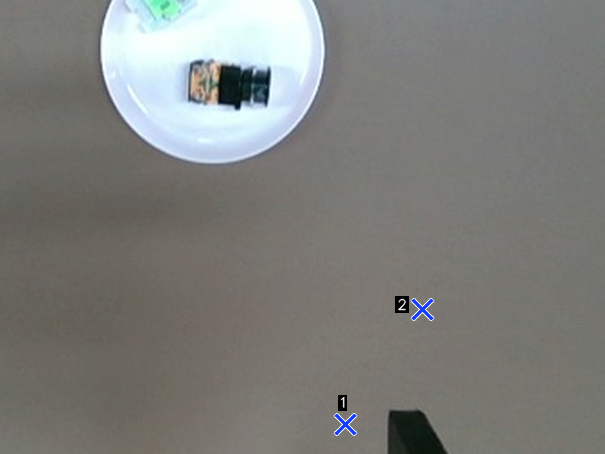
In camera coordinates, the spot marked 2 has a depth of 66 cm.
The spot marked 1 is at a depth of 70 cm.
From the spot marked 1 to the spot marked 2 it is 14 cm.
